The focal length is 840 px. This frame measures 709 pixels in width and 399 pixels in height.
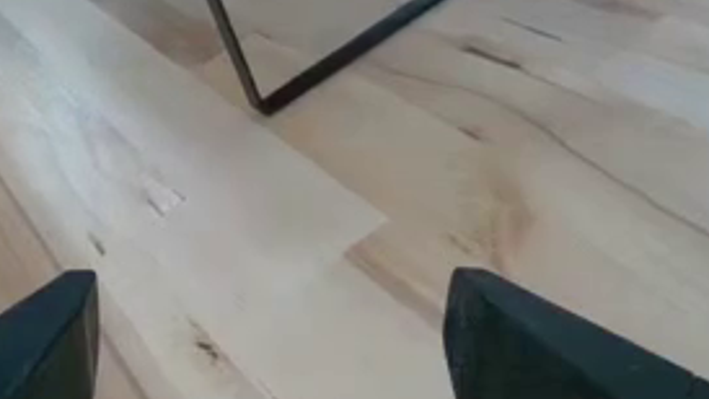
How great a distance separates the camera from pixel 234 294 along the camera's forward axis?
0.28 m

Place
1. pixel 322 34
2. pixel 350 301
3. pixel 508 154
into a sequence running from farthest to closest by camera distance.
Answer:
pixel 322 34 → pixel 508 154 → pixel 350 301

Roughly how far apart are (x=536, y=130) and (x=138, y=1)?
26.1 cm

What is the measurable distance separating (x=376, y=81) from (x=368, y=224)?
0.262 ft

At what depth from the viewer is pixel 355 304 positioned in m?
0.26

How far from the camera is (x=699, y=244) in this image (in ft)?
0.81

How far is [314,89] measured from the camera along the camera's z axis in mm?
349

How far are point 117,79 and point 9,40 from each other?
120mm

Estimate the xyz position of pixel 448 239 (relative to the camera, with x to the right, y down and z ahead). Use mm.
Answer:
(28, 12, 271)

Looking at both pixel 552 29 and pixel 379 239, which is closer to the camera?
pixel 379 239

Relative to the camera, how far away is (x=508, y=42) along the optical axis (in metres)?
0.34

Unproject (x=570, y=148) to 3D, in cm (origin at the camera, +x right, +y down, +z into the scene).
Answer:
(6.8, -1.7, 28.7)

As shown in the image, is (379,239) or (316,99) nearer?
(379,239)

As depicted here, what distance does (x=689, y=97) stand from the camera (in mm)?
291

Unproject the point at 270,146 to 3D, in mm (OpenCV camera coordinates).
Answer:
(-34, -21, 329)

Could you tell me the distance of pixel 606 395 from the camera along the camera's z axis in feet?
0.25

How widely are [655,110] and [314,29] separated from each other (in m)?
0.15

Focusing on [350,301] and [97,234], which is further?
[97,234]

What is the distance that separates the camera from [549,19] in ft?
1.12

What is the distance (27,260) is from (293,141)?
11.5 cm

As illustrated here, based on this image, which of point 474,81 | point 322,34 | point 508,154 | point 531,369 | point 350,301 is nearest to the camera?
point 531,369

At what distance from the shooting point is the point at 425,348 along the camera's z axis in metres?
0.24

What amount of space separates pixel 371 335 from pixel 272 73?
0.505ft
